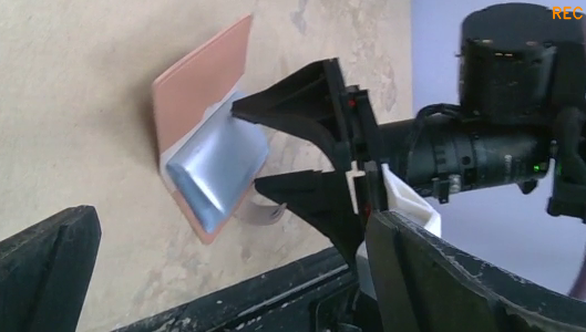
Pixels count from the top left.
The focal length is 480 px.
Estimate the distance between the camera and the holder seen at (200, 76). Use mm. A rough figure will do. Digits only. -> 322
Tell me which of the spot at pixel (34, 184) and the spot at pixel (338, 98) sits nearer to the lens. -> spot at pixel (34, 184)
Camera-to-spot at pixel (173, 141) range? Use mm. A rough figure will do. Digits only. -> 332
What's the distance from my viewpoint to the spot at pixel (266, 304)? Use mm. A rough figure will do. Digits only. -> 456
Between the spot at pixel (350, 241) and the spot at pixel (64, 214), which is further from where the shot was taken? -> spot at pixel (350, 241)
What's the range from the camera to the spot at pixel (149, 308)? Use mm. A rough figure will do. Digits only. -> 335
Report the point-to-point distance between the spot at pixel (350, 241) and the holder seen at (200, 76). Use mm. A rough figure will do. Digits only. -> 161
